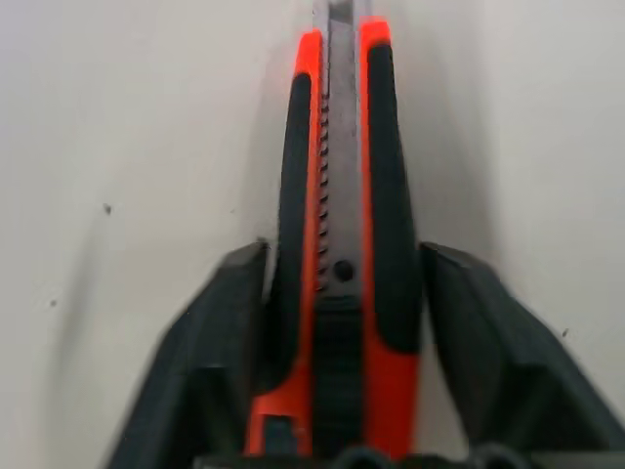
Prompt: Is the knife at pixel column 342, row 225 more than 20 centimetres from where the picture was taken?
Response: No

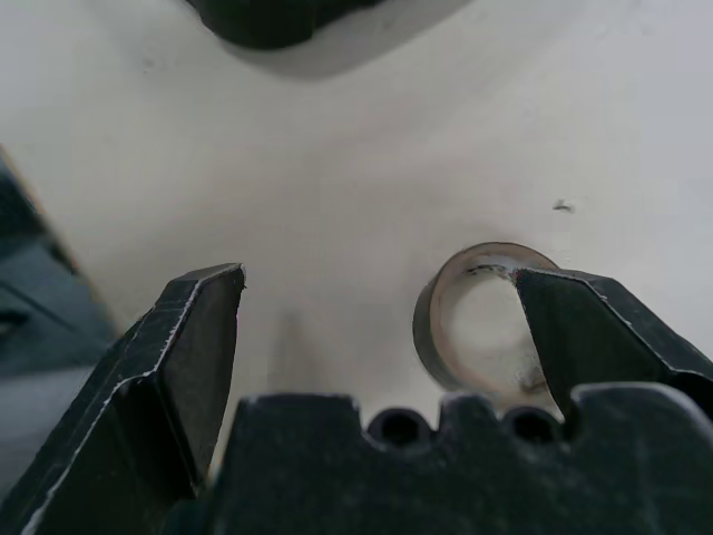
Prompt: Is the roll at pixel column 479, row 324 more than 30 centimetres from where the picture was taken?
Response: No

